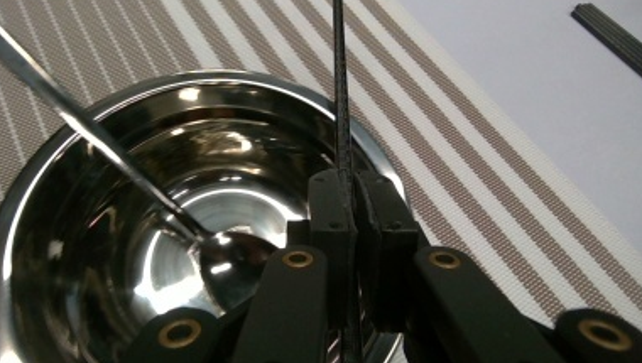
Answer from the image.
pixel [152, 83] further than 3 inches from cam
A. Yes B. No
A.
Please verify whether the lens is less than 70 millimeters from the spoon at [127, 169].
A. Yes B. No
B.
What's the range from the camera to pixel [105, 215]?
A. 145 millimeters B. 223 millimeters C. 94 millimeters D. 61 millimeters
A.
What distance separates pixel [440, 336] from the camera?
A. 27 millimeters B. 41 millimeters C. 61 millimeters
C.
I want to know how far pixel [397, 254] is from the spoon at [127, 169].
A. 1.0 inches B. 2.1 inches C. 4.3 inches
C.
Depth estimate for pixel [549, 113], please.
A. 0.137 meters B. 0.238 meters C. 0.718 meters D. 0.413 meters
B.
